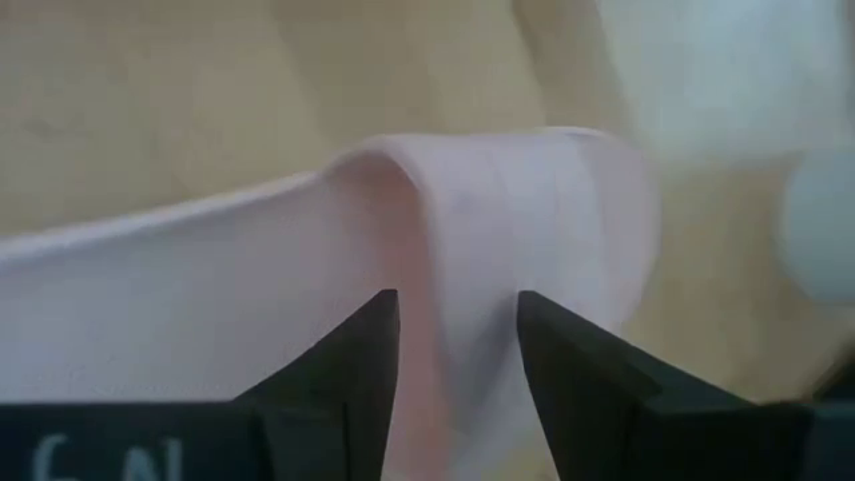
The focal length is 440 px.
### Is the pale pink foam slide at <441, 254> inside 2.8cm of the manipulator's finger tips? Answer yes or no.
Yes.

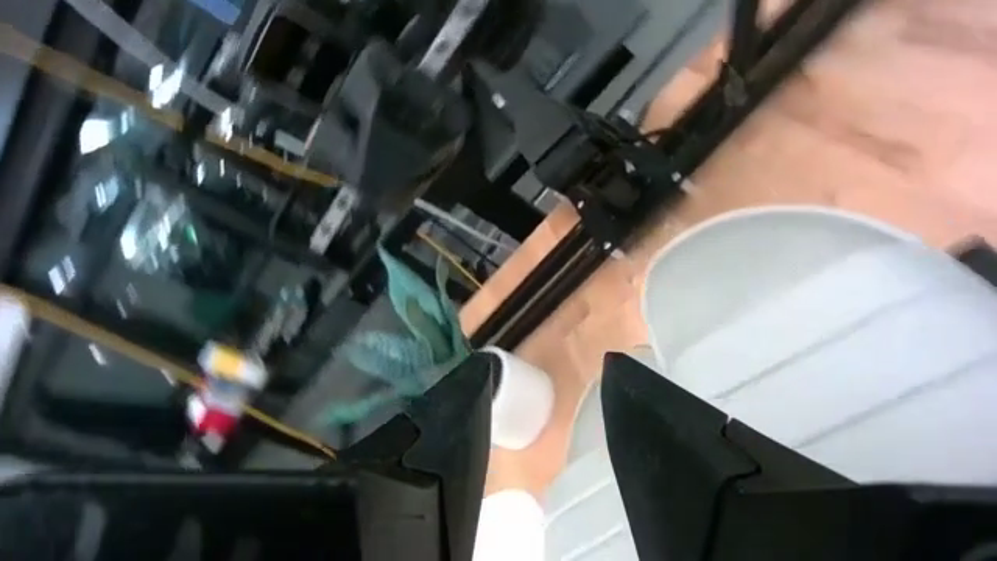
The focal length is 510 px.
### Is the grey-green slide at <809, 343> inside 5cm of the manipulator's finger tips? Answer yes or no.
No.

